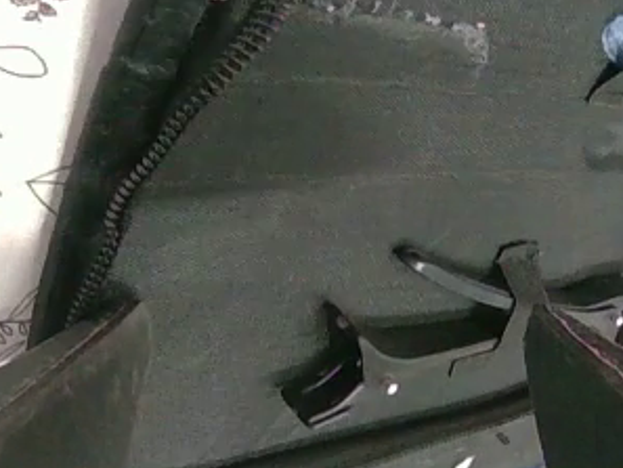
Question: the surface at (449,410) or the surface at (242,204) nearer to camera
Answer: The surface at (242,204).

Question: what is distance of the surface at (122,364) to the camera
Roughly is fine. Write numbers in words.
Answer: Fourteen centimetres.

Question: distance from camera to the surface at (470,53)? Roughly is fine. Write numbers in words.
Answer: Sixteen centimetres.

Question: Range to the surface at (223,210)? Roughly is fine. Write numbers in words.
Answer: Fifteen centimetres.

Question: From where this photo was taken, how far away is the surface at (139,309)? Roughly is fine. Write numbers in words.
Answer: Fifteen centimetres.

